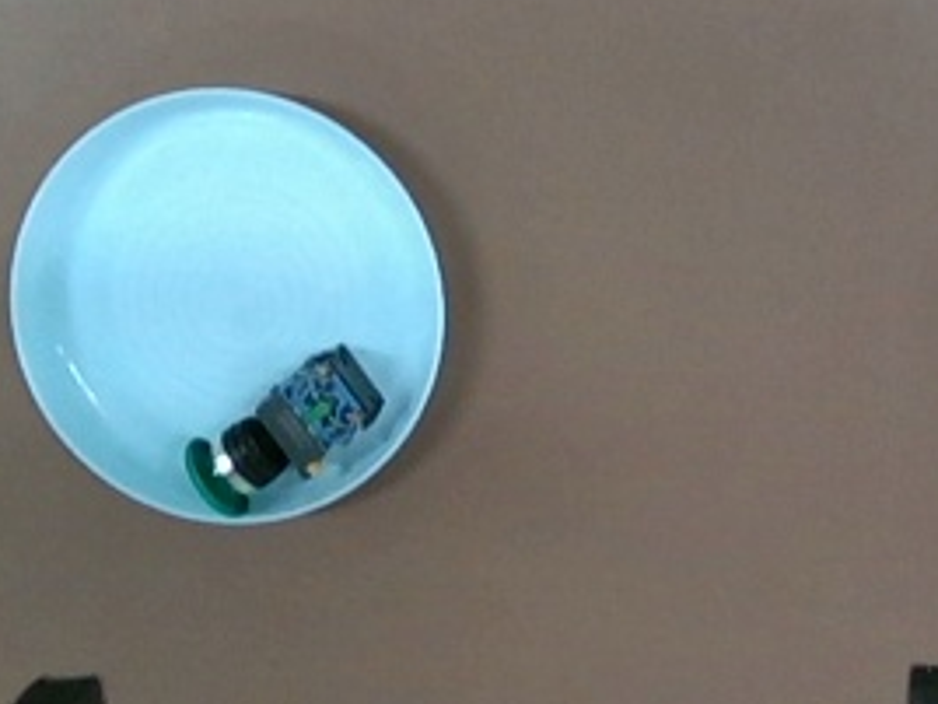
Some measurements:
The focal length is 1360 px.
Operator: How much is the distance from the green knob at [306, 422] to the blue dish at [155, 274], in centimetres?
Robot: 9.5
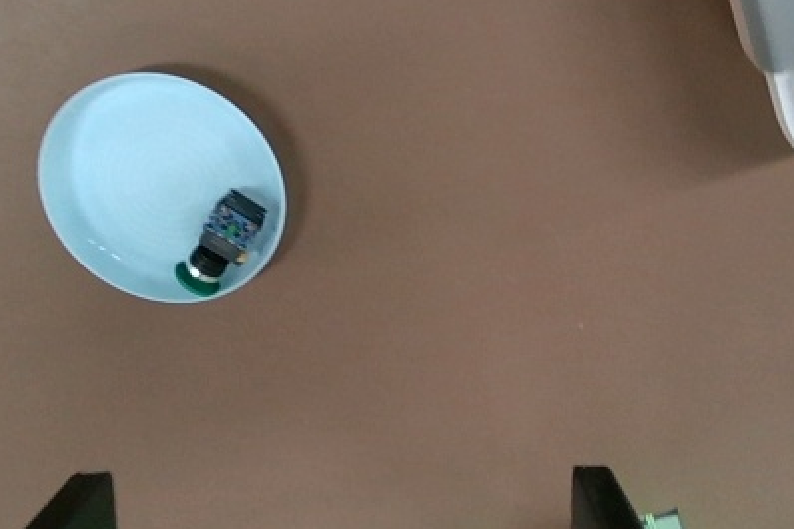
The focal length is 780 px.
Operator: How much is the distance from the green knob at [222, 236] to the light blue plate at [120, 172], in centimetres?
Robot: 9.5
